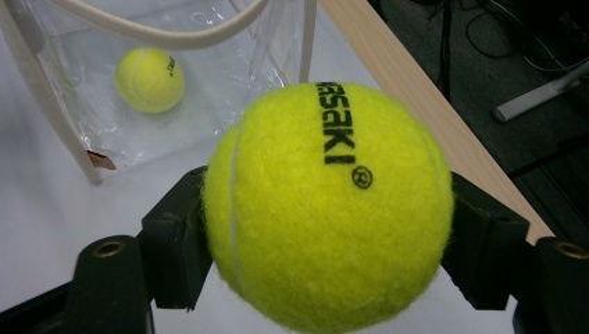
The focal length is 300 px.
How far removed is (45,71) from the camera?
0.192 metres

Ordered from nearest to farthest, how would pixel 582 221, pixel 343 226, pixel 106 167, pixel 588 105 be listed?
pixel 343 226, pixel 106 167, pixel 582 221, pixel 588 105

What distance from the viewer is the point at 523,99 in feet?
4.112

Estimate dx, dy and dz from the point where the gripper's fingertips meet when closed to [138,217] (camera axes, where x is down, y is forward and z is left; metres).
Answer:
(0.044, 0.184, 0.163)

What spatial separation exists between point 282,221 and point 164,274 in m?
0.033

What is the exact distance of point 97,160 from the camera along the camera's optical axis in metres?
0.269

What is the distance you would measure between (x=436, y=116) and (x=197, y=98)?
12.51 inches

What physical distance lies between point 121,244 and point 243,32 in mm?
394

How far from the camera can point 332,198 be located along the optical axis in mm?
61

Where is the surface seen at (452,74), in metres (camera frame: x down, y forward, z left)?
(-0.401, 1.309, -0.689)

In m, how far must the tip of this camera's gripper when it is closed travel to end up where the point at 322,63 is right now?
0.328

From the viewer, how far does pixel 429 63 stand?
132.0 centimetres

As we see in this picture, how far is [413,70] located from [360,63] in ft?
0.298

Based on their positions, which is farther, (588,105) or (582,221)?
(588,105)

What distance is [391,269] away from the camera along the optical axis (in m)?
0.062

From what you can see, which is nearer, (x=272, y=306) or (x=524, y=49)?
(x=272, y=306)

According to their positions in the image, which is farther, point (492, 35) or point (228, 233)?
point (492, 35)

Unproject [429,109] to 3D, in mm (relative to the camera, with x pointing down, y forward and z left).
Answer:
(-80, 420, -190)

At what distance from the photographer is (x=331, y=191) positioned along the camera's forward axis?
0.061 meters

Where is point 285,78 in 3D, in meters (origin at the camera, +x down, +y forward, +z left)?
(-0.111, 0.382, 0.011)

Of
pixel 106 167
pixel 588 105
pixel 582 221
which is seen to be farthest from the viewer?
pixel 588 105

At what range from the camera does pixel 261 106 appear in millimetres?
75

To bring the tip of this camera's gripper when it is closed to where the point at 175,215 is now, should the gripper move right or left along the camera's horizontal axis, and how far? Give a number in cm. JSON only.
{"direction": "left", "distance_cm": 3.6}

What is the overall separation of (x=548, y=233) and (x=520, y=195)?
5.4 centimetres

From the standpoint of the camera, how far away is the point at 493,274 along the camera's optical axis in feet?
0.233

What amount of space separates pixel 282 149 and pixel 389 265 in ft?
0.107

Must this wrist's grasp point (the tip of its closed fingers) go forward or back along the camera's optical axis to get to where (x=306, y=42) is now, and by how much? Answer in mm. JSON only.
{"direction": "forward", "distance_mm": 169}
